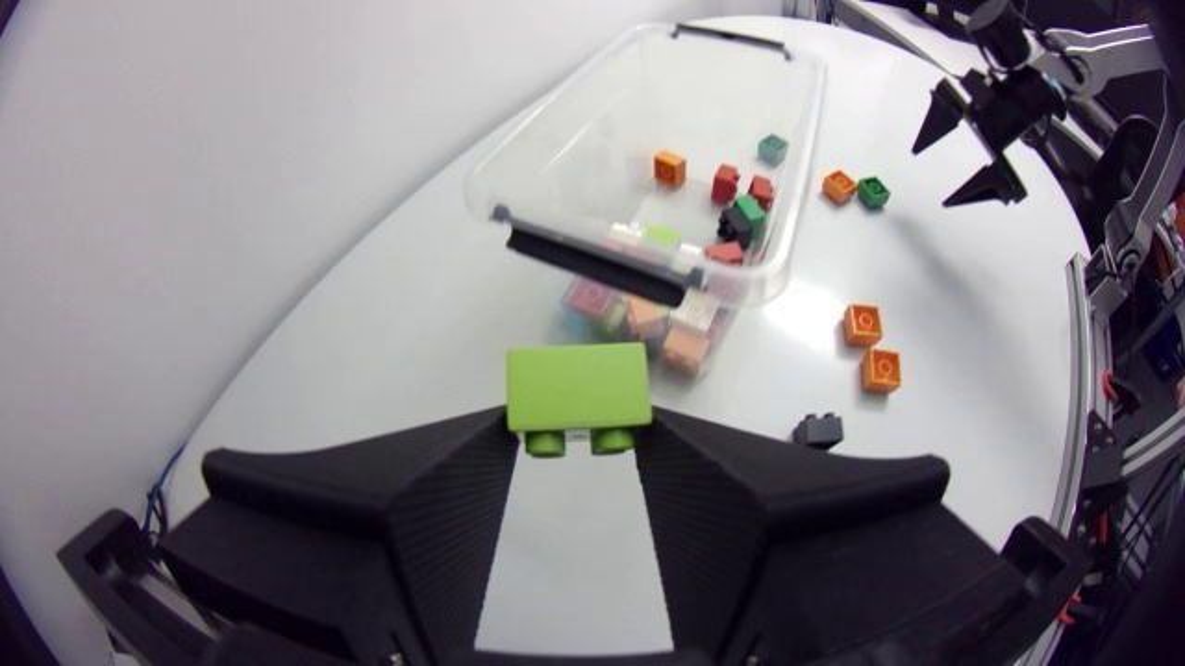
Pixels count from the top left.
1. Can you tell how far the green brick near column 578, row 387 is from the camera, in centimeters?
10.1 cm.
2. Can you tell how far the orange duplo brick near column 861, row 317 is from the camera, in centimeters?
31.1 cm.
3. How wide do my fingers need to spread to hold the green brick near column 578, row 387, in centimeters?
2.0 cm.
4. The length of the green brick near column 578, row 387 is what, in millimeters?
34 mm.
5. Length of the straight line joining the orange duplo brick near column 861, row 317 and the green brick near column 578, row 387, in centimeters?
32.9 cm.
